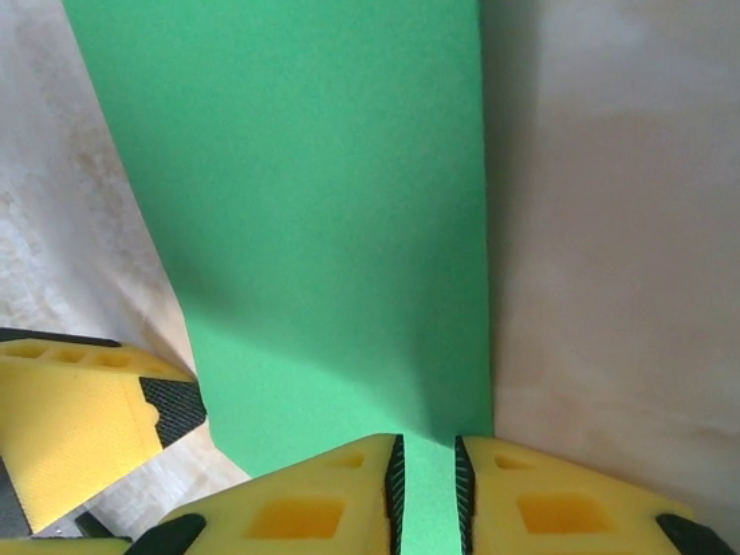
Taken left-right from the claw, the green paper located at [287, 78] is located 0.022 metres left.
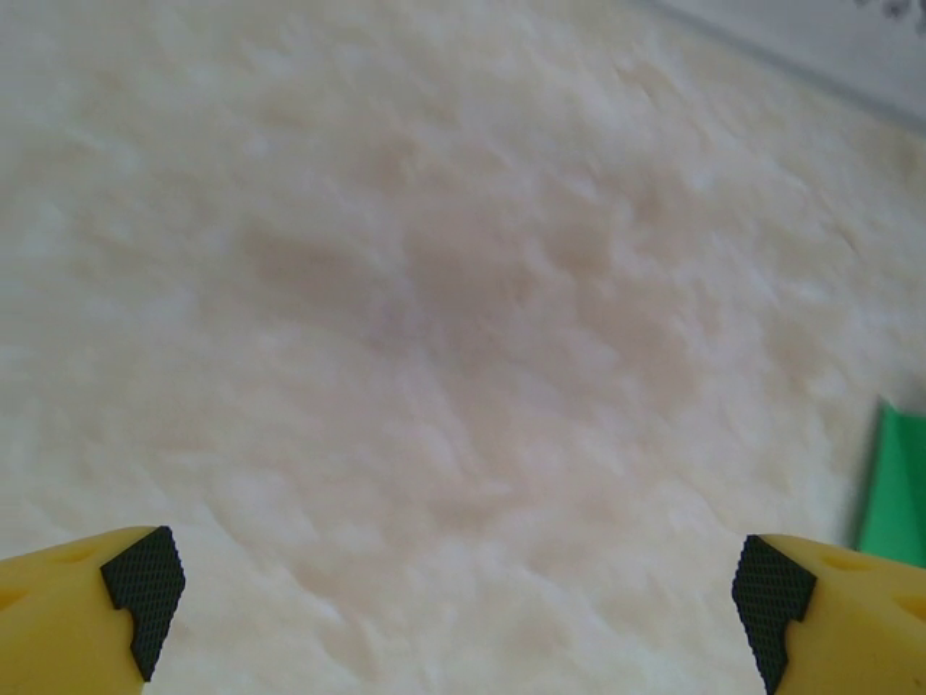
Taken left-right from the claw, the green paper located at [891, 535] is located 0.215 metres right.
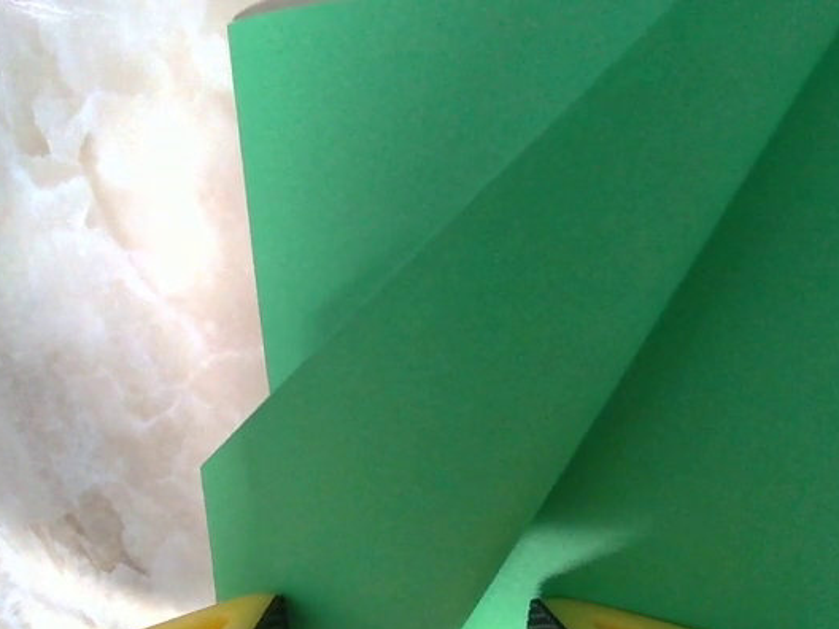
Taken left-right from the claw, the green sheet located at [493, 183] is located 0.008 metres right.
